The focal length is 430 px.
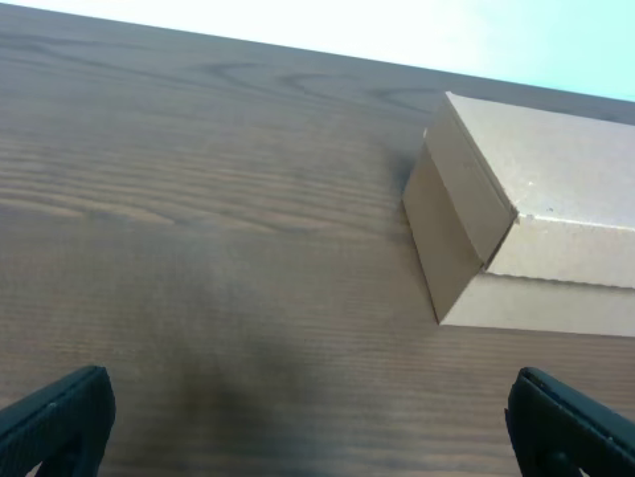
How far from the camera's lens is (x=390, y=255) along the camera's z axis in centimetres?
32.9

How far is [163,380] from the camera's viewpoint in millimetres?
226

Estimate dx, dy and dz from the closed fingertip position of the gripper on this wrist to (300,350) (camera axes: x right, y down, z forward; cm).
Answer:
(-0.7, 3.3, 16.1)

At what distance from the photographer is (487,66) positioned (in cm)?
62.2

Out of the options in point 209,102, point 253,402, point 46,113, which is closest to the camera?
point 253,402

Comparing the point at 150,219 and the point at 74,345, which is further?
the point at 150,219

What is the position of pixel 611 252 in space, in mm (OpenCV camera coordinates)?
(160, 8, 236)

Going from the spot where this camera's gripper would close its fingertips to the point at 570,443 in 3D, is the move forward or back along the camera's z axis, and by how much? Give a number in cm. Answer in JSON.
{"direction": "back", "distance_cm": 2.0}

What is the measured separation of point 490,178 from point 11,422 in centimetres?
23.6

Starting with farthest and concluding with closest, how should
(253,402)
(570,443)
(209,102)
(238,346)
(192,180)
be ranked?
(209,102) > (192,180) > (238,346) > (253,402) > (570,443)

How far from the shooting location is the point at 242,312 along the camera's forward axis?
266mm

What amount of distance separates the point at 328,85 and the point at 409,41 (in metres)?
0.16

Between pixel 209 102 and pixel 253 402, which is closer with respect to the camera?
pixel 253 402

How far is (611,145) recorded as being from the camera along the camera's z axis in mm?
303

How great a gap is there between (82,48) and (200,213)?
0.29 metres

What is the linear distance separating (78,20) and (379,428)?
559 millimetres

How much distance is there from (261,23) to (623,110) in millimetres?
547

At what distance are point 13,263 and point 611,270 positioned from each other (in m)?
0.35

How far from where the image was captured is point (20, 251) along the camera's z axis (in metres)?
0.27

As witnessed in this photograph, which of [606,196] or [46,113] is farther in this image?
[46,113]

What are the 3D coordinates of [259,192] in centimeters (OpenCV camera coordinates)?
(-4.7, -3.7, 34.9)

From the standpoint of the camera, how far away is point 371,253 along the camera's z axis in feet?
1.07

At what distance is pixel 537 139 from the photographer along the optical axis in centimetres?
28.3

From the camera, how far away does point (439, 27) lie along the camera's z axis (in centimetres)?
57.7

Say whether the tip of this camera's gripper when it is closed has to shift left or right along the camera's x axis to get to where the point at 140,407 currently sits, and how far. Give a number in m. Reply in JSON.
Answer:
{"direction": "left", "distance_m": 0.087}

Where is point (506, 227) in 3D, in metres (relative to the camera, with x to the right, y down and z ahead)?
(0.096, -0.006, 0.221)

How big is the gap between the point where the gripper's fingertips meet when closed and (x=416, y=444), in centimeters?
16.5
